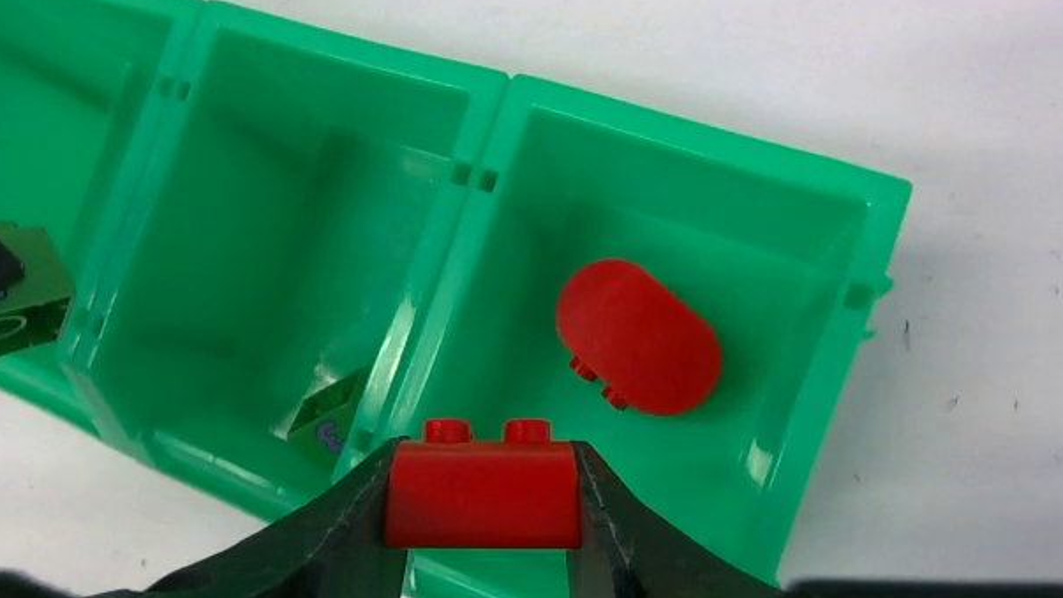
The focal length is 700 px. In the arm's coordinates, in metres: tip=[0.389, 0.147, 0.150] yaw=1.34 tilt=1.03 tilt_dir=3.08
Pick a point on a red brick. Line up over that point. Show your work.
Red brick: at (483, 494)
Spot straight below the gripper: (488, 457)
Offset right in the image ~ 0.008 m
Offset up in the image ~ -0.006 m
Image right, in the arm's axes = (cos(yaw), sin(yaw)) = (cos(1.34), sin(1.34)) = (0.229, 0.973)
Image up, in the arm's axes = (-sin(yaw), cos(yaw)) = (-0.973, 0.229)
Move = offset right * image right + offset up * image up = 0.008 * (0.229, 0.973) + (-0.006) * (-0.973, 0.229) = (0.008, 0.006) m
Goal = tip + move = (0.389, 0.147) + (0.008, 0.006) = (0.397, 0.153) m
Length of the move = sqrt(0.008**2 + 0.006**2) = 0.010 m
Lined up already (within 0.02 m)? 0.010 < 0.02, so yes
